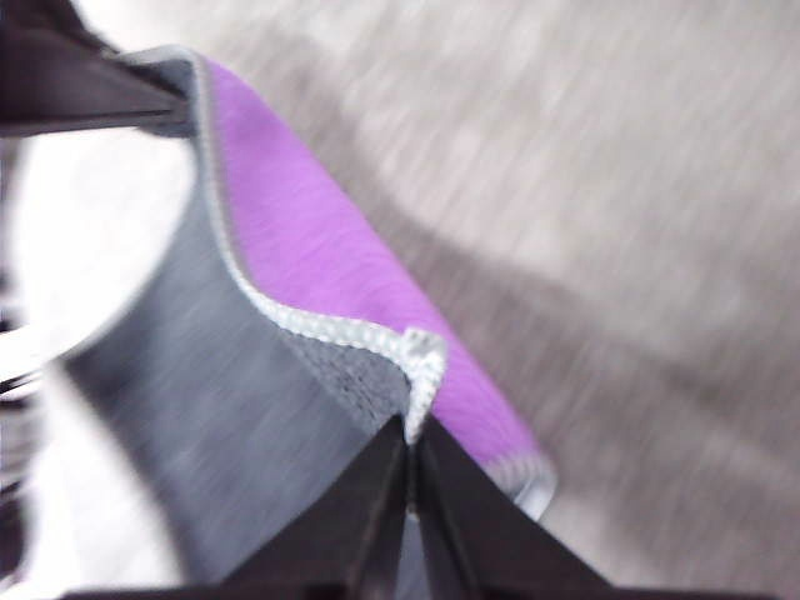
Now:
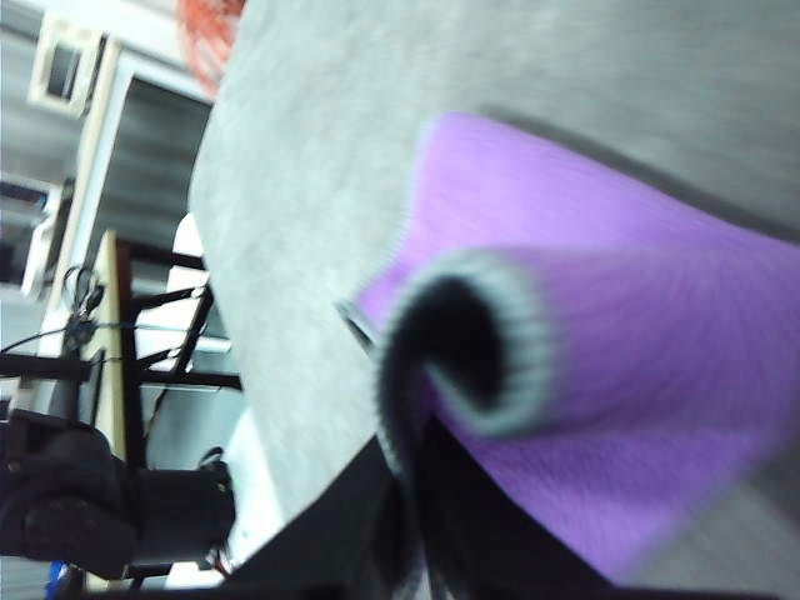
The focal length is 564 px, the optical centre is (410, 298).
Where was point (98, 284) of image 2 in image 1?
out of view
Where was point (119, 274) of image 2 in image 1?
out of view
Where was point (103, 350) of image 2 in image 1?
out of view
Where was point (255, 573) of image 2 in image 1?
on the gripper
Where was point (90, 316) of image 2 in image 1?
out of view
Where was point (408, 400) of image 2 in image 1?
on the gripper
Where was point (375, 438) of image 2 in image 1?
on the gripper
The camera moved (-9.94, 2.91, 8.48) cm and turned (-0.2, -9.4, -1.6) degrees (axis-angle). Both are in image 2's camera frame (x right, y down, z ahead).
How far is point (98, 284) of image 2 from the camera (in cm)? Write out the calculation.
Match in image 1: out of view, so can't triangulate
Depth ≈ 117.5 cm
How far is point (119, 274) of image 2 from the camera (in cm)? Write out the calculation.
Match in image 1: out of view, so can't triangulate
Depth ≈ 116.6 cm
